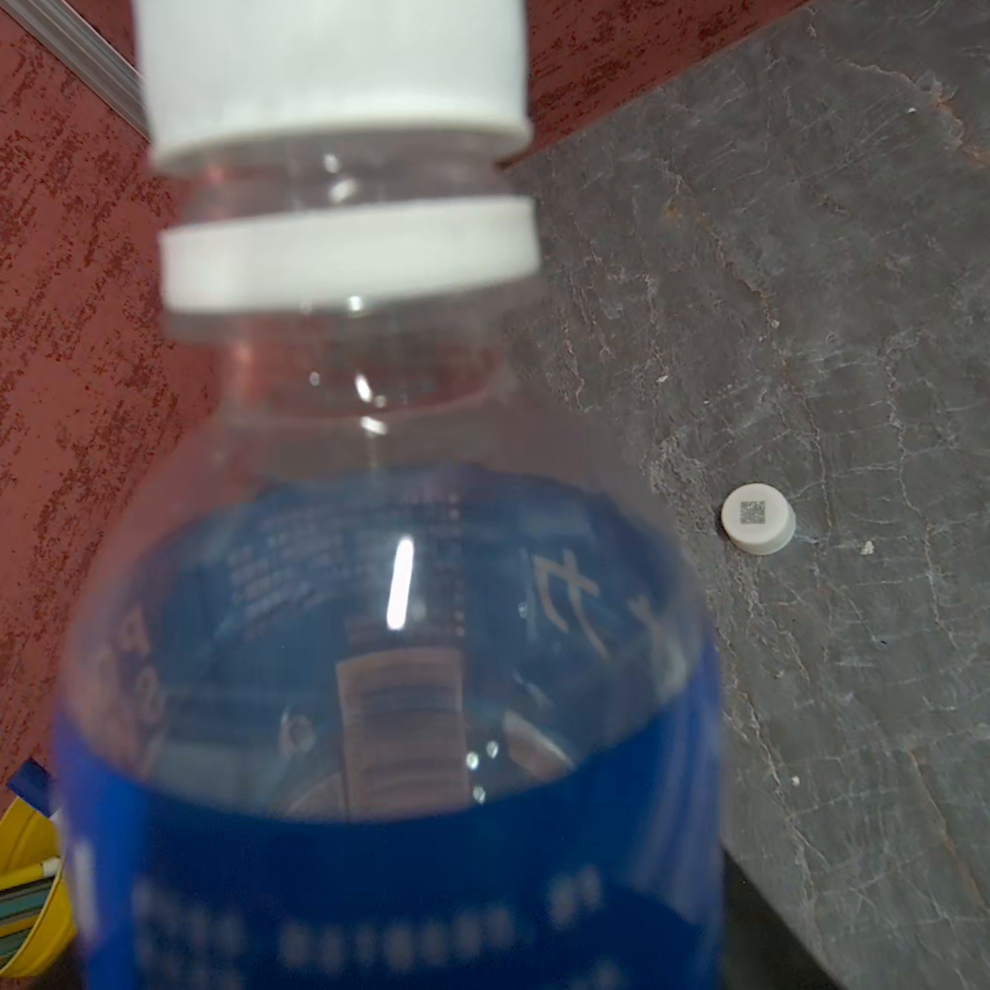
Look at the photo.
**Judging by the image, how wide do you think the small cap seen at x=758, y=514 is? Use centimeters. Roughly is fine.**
3 centimetres

